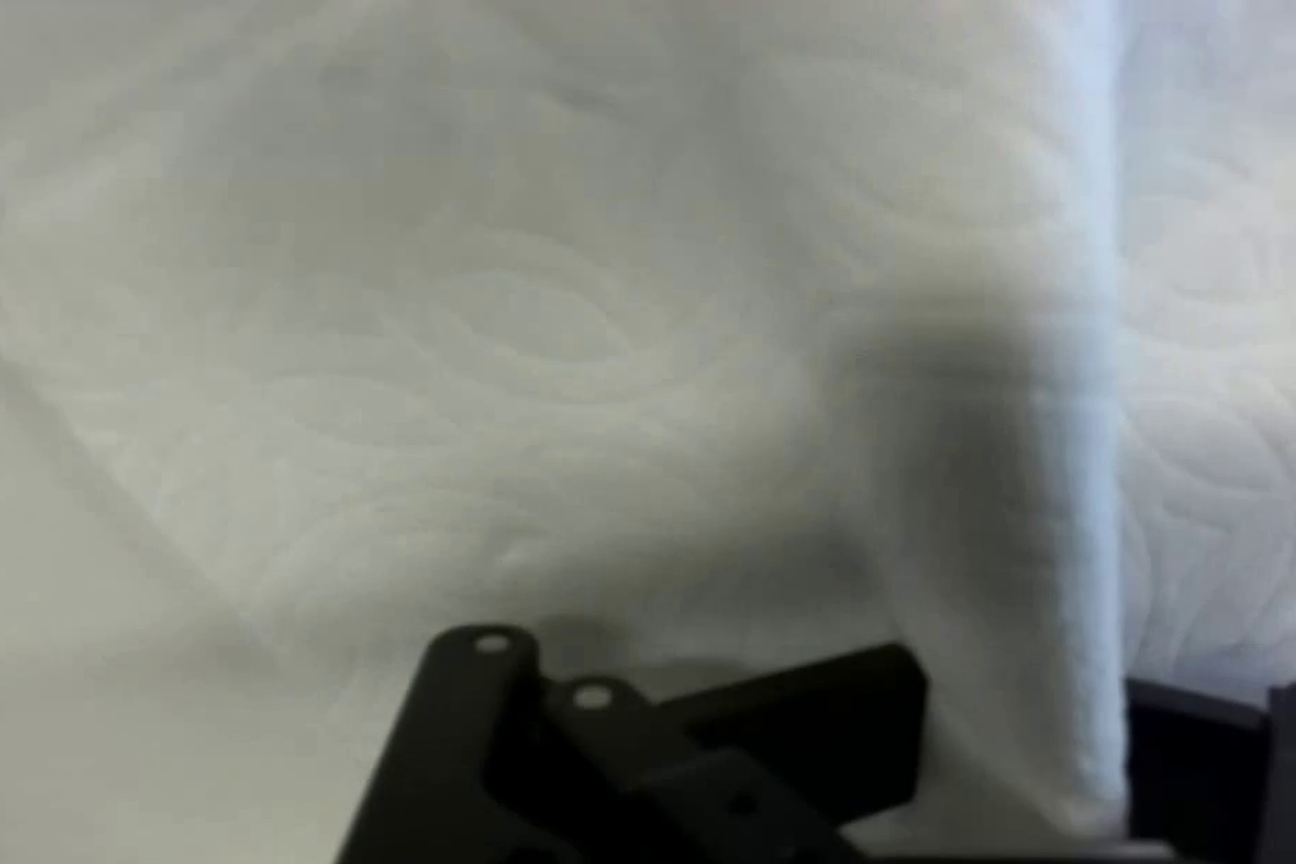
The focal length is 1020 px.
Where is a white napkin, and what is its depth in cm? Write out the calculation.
Pixel: (556, 317)
Opposite edges: (70, 424), (1111, 424)
Span in pixels = 1111 - 70 = 1041 px
Real span: about 13.1 cm
Distance = focal length * real span / span in pixels = 1020 * 13.1 / 1041 = 12.8 cm
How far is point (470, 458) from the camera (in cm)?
13.5
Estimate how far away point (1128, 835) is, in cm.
12.4
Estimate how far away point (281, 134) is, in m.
0.120
